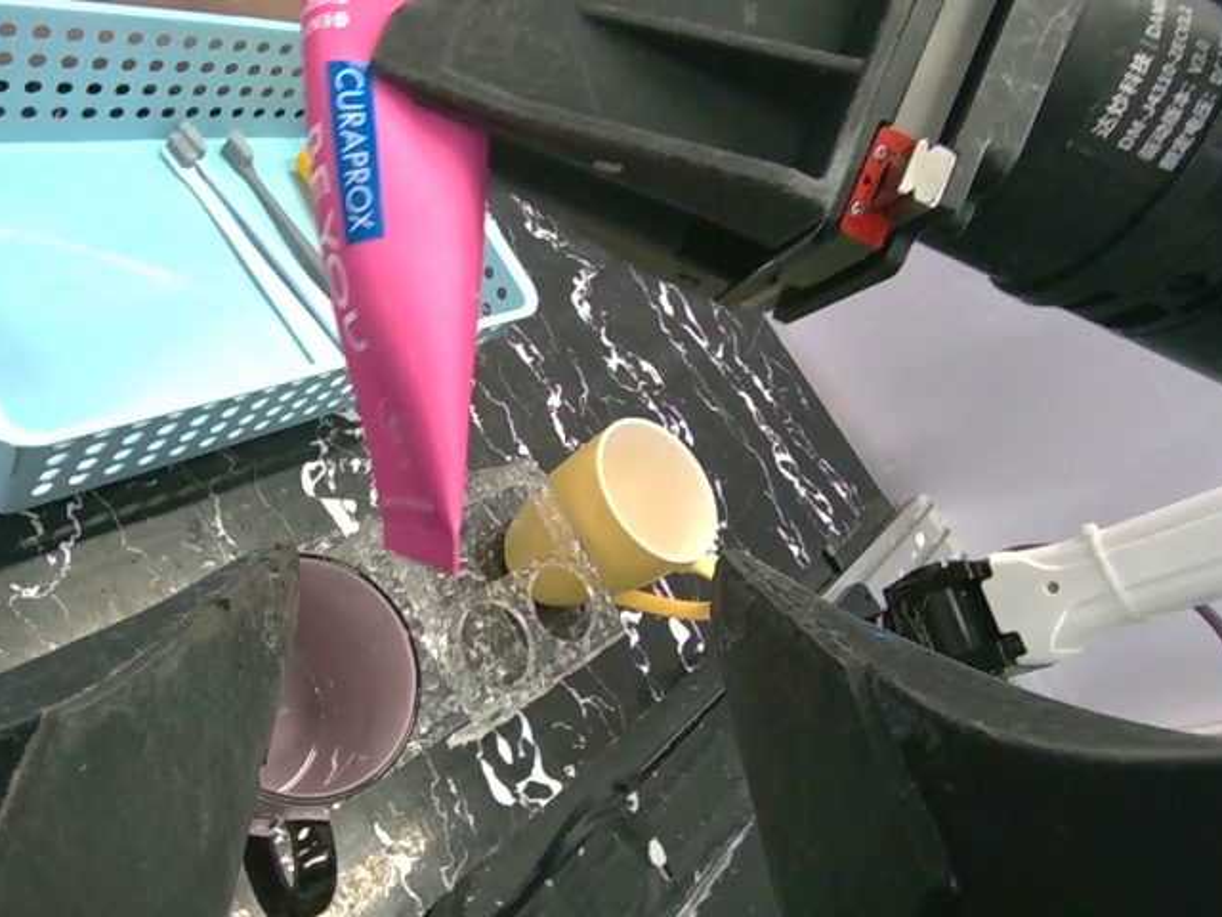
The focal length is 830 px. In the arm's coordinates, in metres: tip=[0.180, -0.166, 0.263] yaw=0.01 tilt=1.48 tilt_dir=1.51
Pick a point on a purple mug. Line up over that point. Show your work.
Purple mug: at (346, 705)
Where the gripper would land: (141, 799)
Error right in the image ~ 0.063 m
Error up in the image ~ 0.037 m
Image right, in the arm's axes = (cos(yaw), sin(yaw)) = (cos(0.01), sin(0.01)) = (1.000, 0.010)
Image up, in the arm's axes = (-sin(yaw), cos(yaw)) = (-0.010, 1.000)
Move = error right * image right + error up * image up = 0.063 * (1.000, 0.010) + 0.037 * (-0.010, 1.000) = (0.063, 0.038) m
Target = tip + move = (0.180, -0.166) + (0.063, 0.038) = (0.243, -0.128) m
Length of the move = sqrt(0.063**2 + 0.038**2) = 0.074 m
Already lined up (within 0.02 m)? 0.074 >= 0.02, so no
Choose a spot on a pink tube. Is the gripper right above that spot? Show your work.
Pink tube: at (396, 161)
Where the gripper would land: (141, 799)
Error right in the image ~ -0.040 m, after correcting for the viewing angle (in raw pixels, the point is right of the landing spot)
Error up in the image ~ 0.053 m
Image right, in the arm's axes = (cos(yaw), sin(yaw)) = (cos(0.01), sin(0.01)) = (1.000, 0.010)
Image up, in the arm's axes = (-sin(yaw), cos(yaw)) = (-0.010, 1.000)
Move = error right * image right + error up * image up = -0.040 * (1.000, 0.010) + 0.053 * (-0.010, 1.000) = (-0.041, 0.053) m
Target = tip + move = (0.180, -0.166) + (-0.041, 0.053) = (0.139, -0.113) m
Length of the move = sqrt((-0.041)**2 + 0.053**2) = 0.067 m
Lined up (within 0.02 m)? 0.067 >= 0.02, so no
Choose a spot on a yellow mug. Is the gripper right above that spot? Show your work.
Yellow mug: at (632, 491)
Where the gripper would land: (141, 799)
Error right in the image ~ 0.179 m
Error up in the image ~ 0.151 m
Image right, in the arm's axes = (cos(yaw), sin(yaw)) = (cos(0.01), sin(0.01)) = (1.000, 0.010)
Image up, in the arm's axes = (-sin(yaw), cos(yaw)) = (-0.010, 1.000)
Move = error right * image right + error up * image up = 0.179 * (1.000, 0.010) + 0.151 * (-0.010, 1.000) = (0.177, 0.153) m
Target = tip + move = (0.180, -0.166) + (0.177, 0.153) = (0.357, -0.013) m
Length of the move = sqrt(0.177**2 + 0.153**2) = 0.234 m
Lined up (within 0.02 m)? 0.234 >= 0.02, so no
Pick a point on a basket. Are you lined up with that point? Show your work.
Basket: at (115, 358)
Where the gripper would land: (141, 799)
Error right in the image ~ -0.059 m
Error up in the image ~ 0.195 m
Image right, in the arm's axes = (cos(yaw), sin(yaw)) = (cos(0.01), sin(0.01)) = (1.000, 0.010)
Image up, in the arm's axes = (-sin(yaw), cos(yaw)) = (-0.010, 1.000)
Move = error right * image right + error up * image up = -0.059 * (1.000, 0.010) + 0.195 * (-0.010, 1.000) = (-0.061, 0.194) m
Target = tip + move = (0.180, -0.166) + (-0.061, 0.194) = (0.119, 0.028) m
Length of the move = sqrt((-0.061)**2 + 0.194**2) = 0.203 m
Lined up (within 0.02 m)? 0.203 >= 0.02, so no
